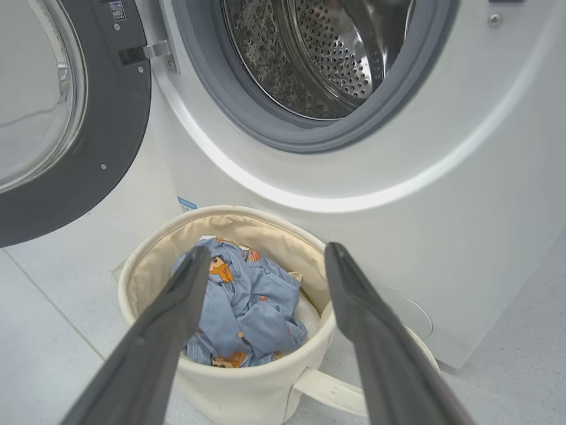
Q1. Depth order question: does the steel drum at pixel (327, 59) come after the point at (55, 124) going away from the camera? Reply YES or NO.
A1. YES.

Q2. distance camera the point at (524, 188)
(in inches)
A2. 9.7 inches, roughly.

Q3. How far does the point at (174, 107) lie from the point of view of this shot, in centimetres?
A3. Around 46.2 centimetres.

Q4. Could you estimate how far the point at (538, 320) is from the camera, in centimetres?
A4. It's roughly 51.8 centimetres from the lens.

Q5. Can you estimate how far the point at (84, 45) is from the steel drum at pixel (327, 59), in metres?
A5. Around 0.480 metres, point to point.

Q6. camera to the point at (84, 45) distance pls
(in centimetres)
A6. I'd say 33.0 centimetres.

